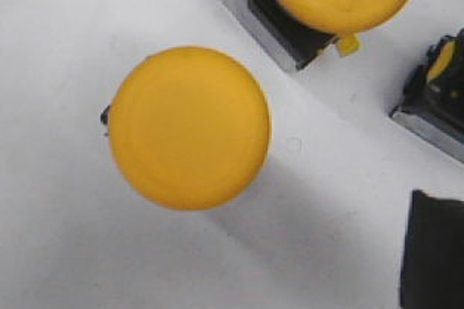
Query: What is the depth value of the yellow button at (189,119)?
Result: The camera is 16.8 cm from the yellow button at (189,119).
Query: Verify: width of the yellow button at (189,119) > 8 cm? True or false?
Result: False
